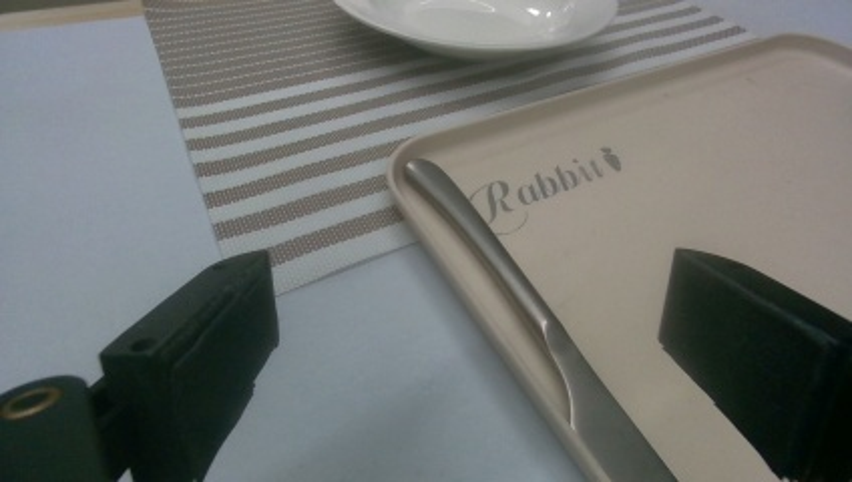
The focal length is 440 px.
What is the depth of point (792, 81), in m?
0.311
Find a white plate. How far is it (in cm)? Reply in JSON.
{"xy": [465, 29], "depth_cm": 33.0}
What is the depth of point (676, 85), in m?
0.295
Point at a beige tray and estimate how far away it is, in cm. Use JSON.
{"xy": [722, 127], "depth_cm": 26.7}
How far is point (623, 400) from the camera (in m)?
0.154
